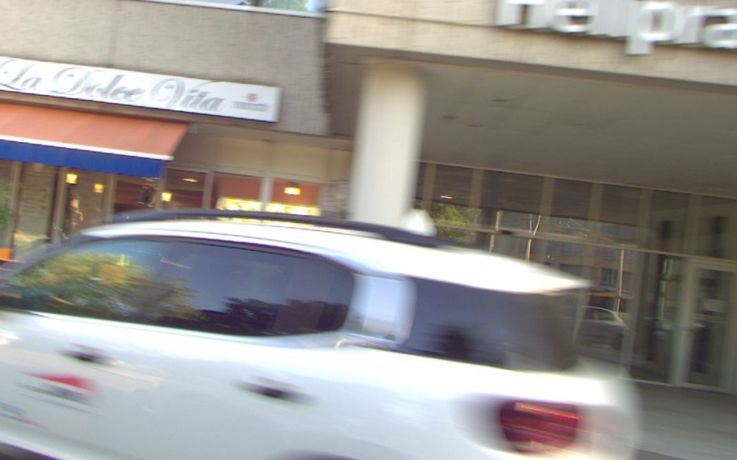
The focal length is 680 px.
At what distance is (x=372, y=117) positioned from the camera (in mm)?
7545

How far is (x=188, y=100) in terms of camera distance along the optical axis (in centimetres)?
1153

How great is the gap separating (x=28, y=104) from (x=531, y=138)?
28.0ft

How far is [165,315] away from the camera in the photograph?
2879mm

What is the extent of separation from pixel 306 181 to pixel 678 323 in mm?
7194

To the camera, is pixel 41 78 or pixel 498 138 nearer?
pixel 498 138

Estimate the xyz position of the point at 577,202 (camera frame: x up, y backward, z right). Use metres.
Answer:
(0.58, -16.09, 4.60)

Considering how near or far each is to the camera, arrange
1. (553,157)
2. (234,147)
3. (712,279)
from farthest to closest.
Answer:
(712,279)
(234,147)
(553,157)

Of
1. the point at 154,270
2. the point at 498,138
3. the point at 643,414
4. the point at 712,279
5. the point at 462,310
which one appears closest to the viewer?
the point at 462,310

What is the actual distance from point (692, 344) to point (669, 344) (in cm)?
72

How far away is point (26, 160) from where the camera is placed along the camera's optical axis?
1048cm

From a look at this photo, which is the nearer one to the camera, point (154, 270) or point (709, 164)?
point (154, 270)

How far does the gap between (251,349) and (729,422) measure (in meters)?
8.90

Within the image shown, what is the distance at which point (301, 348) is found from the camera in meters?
2.55

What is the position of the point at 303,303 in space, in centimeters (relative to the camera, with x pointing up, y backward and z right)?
(-28, -270, -27)

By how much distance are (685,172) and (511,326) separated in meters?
10.1

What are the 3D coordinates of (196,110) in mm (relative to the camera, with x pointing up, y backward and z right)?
(1980, -11518, -2983)

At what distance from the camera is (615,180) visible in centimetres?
1280

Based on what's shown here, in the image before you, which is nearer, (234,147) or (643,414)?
(643,414)

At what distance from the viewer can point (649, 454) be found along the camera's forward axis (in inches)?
266

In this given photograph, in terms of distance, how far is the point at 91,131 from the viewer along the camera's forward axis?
11.2 metres

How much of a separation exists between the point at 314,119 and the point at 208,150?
2.46 m

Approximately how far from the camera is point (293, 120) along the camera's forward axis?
38.5 ft
